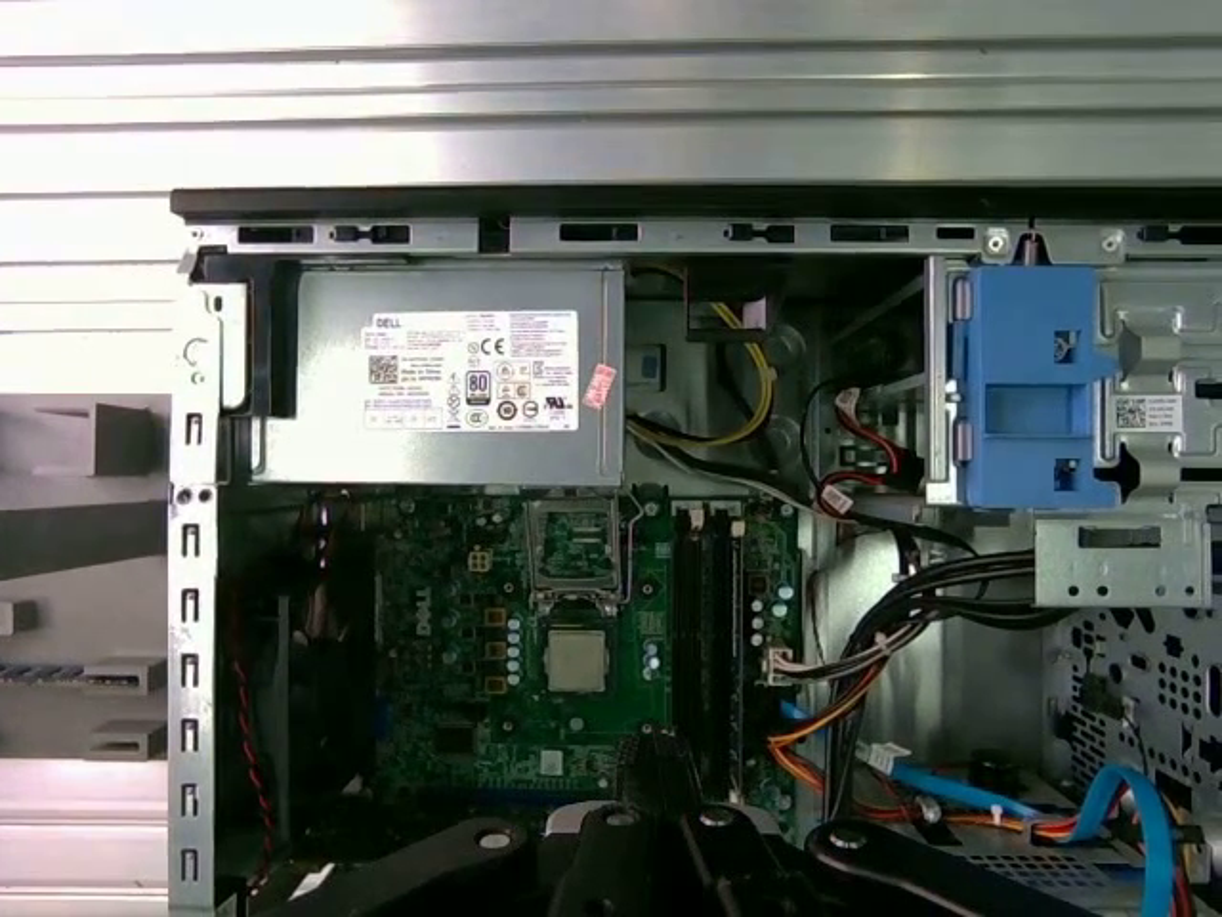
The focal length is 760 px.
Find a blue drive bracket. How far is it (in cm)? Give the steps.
Position in the image: (1028, 363)
Edge pixels: (1033, 265), (1036, 508)
Size in pixels = √((1036 − 1033)² + (508 − 265)²) = 243 px
Real size ≈ 8.1 cm
Distance = focal length × real size / size in pixels = 760 × 8.1 / 243 = 25.3 cm
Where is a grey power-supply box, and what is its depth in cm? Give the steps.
Position in the image: (447, 373)
Edge pixels: (298, 374), (621, 374)
Size in pixels = 621 − 298 = 323 px
Real size ≈ 11.6 cm
Distance = focal length × real size / size in pixels = 760 × 11.6 / 323 = 27.3 cm
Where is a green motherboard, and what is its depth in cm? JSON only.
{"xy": [537, 640], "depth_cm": 40.8}
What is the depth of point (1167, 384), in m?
0.258
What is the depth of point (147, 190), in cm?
43.4
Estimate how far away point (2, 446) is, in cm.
42.8
